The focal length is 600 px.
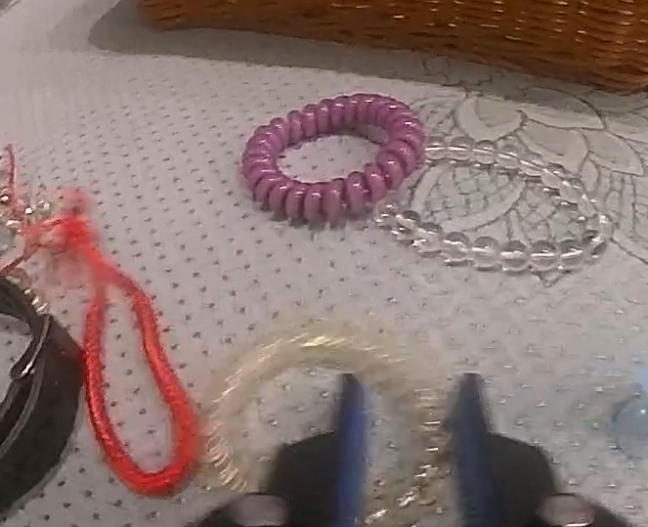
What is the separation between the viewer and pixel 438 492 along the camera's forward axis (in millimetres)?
115

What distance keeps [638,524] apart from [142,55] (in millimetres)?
255

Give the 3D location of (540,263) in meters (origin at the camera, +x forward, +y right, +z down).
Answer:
(0.150, 0.056, 0.000)

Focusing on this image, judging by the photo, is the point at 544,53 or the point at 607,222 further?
the point at 544,53

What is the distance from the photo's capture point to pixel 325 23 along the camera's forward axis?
0.23 meters

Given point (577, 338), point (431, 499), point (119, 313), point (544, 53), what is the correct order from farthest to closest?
point (544, 53) > point (119, 313) > point (577, 338) > point (431, 499)

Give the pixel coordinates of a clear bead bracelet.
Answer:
(503,224)

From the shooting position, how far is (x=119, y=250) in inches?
6.71

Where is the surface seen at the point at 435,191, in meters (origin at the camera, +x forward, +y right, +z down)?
(0.172, 0.032, -0.021)

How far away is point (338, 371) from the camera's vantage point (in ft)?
0.45

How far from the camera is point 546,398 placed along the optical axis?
125 mm

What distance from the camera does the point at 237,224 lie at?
172mm

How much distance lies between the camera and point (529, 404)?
0.12m

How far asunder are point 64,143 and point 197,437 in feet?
0.46

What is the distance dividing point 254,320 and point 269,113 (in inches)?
3.48

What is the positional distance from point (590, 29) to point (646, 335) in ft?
0.36

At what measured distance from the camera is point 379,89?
21.0 cm

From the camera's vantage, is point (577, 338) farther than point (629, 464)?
Yes
